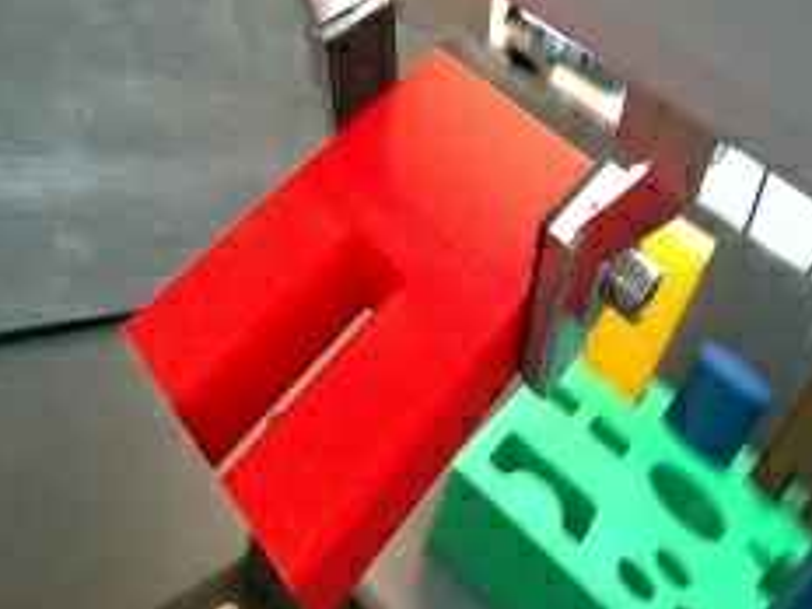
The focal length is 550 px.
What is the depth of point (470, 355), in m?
0.116
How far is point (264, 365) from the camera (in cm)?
13.0
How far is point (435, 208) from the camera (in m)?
0.134
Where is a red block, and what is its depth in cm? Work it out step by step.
Position in the image: (425, 211)
Edge pixels: (238, 228), (480, 413)
Span in pixels = √((480 - 238)² + (413 - 228)²) = 305 px
Physical span ≈ 6.9 cm
Distance from the camera = focal length · physical span / span in pixels = 550 · 6.9 / 305 = 12.4 cm
